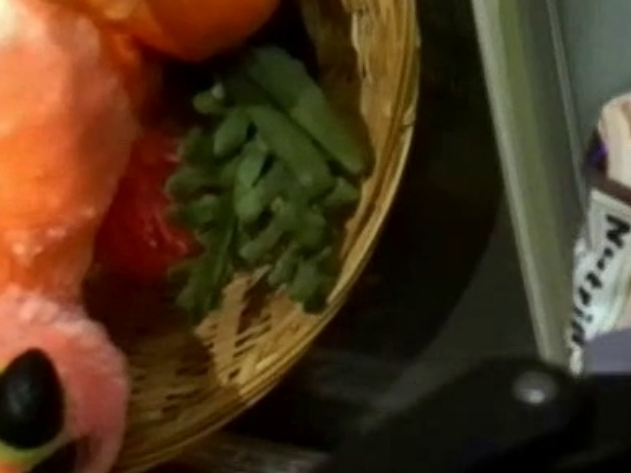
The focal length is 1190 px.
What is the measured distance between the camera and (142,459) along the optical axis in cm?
34.8

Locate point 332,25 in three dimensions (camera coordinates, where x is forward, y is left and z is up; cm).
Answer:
(35.3, -0.5, 6.2)

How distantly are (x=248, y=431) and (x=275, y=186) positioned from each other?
0.416ft

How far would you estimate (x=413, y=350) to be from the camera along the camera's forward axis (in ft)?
1.30

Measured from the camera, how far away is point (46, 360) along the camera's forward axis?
0.28 meters

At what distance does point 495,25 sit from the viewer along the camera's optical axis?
12.23 inches

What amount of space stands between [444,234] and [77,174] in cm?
12.7

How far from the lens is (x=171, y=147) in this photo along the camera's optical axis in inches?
12.99

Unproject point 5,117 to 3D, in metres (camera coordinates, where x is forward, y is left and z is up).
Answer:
(0.294, 0.071, 0.028)

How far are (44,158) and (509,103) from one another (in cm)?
11.7

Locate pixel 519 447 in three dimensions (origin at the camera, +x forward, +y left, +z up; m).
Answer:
(0.111, -0.019, -0.020)

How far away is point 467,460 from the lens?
0.357 ft

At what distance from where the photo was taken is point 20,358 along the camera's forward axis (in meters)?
0.27

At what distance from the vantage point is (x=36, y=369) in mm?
274

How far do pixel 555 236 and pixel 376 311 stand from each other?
0.07 meters

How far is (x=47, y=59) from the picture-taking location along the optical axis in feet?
0.97

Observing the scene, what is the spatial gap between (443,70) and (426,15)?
0.02 m

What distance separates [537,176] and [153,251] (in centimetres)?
10.8
